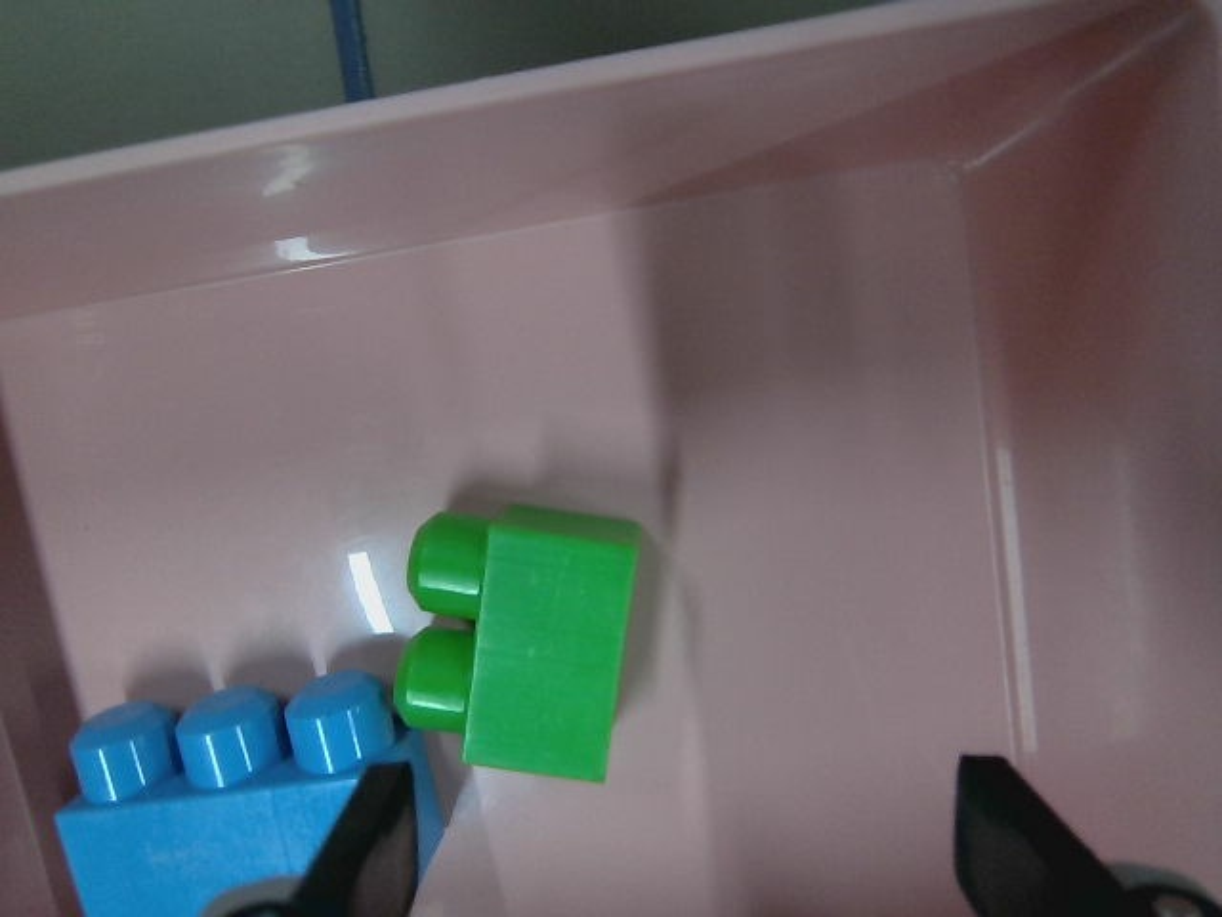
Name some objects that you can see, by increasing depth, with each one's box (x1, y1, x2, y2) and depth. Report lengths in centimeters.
- green toy block: [395, 506, 640, 781], 21.6 cm
- blue toy block: [55, 672, 443, 917], 23.1 cm
- pink plastic bin: [0, 0, 1222, 917], 23.4 cm

